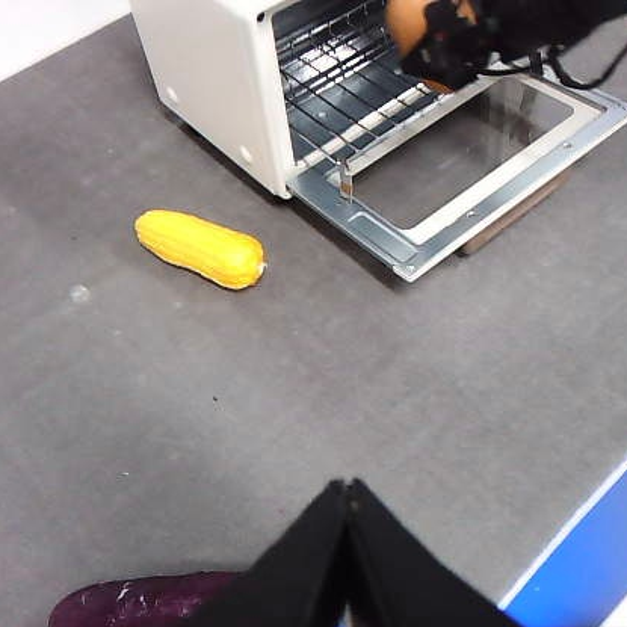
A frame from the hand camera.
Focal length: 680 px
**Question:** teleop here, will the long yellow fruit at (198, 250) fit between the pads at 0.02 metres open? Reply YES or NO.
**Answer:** NO

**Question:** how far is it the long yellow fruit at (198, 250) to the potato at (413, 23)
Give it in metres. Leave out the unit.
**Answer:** 0.242

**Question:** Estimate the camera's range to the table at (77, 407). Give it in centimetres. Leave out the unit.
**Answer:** 54.0

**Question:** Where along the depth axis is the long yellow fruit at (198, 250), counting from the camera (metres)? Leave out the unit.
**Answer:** 0.578

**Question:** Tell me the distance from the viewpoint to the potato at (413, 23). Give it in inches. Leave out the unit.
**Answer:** 19.5

